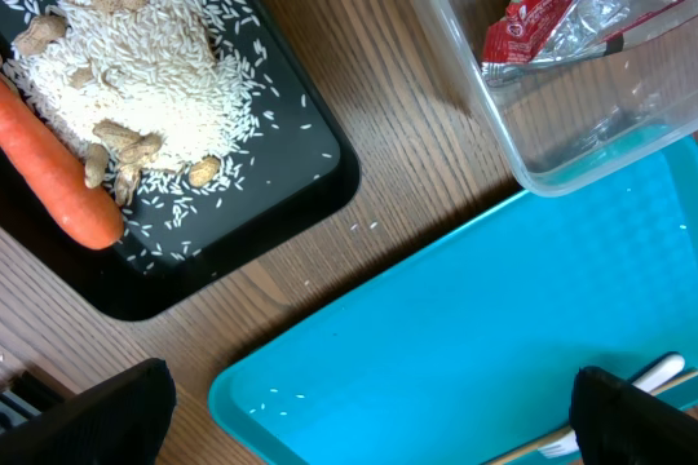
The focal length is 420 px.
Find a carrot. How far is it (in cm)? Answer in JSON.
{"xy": [83, 211], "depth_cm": 24.0}
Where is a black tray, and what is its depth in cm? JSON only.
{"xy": [270, 211], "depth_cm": 28.2}
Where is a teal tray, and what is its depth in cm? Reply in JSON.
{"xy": [419, 375], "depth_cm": 36.4}
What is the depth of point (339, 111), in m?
0.260
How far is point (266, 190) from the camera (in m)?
0.275
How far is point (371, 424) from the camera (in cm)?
38.5
